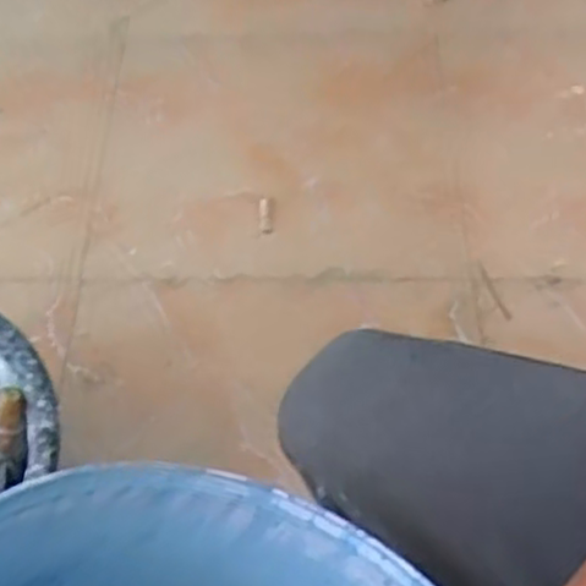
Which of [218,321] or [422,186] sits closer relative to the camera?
[218,321]

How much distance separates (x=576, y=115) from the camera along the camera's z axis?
108.0cm

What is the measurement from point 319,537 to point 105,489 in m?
0.115

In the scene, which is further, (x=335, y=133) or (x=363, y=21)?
(x=363, y=21)

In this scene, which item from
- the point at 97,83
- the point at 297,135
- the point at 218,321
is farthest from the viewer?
the point at 97,83

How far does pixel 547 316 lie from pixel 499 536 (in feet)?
1.516

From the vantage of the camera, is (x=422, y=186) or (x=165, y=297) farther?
(x=422, y=186)

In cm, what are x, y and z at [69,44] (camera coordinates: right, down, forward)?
(-28.9, -32.1, 113.9)

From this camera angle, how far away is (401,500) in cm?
49.9

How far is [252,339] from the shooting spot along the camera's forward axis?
0.903 m

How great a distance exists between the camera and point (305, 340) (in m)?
0.901

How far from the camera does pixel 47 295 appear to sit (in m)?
0.904

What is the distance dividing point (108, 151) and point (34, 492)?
0.718 m

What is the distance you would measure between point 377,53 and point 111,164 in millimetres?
368

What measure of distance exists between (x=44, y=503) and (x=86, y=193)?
2.213 ft

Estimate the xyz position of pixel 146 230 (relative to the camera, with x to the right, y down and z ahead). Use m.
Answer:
(-0.159, -0.068, 0.970)

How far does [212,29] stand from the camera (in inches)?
47.01

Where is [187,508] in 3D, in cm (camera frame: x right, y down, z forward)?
(-5.2, 10.6, 44.9)

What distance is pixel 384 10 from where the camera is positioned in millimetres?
1211

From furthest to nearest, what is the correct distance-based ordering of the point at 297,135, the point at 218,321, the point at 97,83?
the point at 97,83, the point at 297,135, the point at 218,321

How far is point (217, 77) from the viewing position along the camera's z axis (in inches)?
44.81

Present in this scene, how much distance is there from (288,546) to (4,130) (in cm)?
76.9

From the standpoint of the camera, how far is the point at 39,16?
3.852 ft
